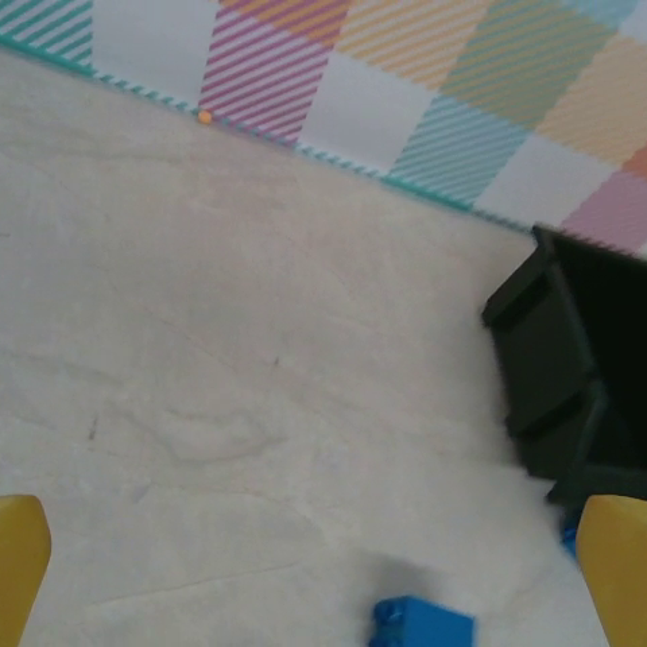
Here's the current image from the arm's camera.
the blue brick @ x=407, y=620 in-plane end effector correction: right by 4.7 cm; down by 16.6 cm
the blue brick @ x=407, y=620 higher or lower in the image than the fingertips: lower
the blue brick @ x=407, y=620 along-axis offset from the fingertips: 9.6 cm
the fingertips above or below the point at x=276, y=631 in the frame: above
